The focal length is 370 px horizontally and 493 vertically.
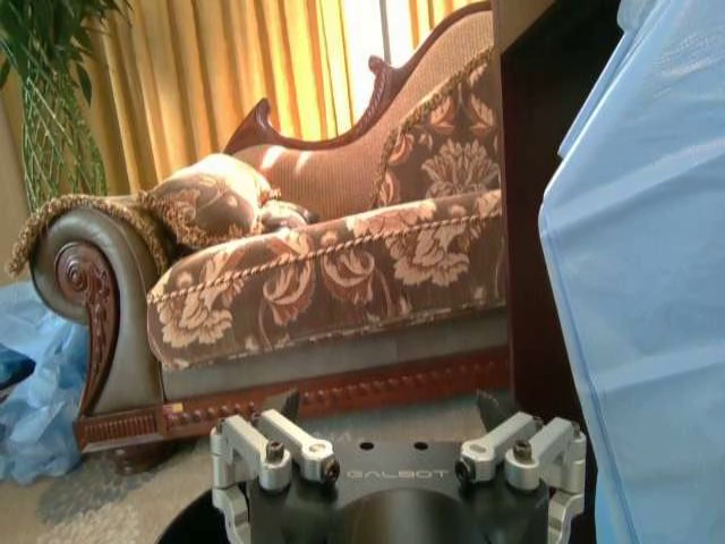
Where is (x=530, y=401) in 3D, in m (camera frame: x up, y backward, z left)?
(-0.158, -0.630, -0.284)

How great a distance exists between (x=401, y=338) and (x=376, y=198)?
0.635m

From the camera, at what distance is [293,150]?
183.3 cm

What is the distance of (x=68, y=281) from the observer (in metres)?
0.983

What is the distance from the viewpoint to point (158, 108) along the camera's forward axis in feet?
8.325

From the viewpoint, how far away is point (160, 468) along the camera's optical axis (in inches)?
43.36

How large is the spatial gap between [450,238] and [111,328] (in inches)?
36.75

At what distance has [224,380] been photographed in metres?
1.042

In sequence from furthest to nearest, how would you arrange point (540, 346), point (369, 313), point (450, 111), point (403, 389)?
1. point (450, 111)
2. point (403, 389)
3. point (369, 313)
4. point (540, 346)

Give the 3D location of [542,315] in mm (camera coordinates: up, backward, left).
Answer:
(-46, -618, -298)

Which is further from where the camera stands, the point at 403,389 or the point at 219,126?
the point at 219,126

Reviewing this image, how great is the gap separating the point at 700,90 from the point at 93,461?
60.81 inches

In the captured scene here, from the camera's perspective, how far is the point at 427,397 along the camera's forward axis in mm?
1027

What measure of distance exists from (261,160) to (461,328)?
48.95 inches

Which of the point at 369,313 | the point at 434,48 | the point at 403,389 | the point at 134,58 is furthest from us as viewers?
the point at 134,58

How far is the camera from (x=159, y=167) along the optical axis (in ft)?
8.547

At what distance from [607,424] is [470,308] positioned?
745 mm

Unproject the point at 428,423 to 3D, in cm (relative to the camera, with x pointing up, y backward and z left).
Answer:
(-31.5, -106.9, -18.3)

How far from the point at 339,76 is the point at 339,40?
0.167 m

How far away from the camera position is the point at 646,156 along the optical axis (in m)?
0.180

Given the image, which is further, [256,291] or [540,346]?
[256,291]

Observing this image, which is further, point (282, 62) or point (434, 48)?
point (282, 62)

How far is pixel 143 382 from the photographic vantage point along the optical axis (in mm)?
1033
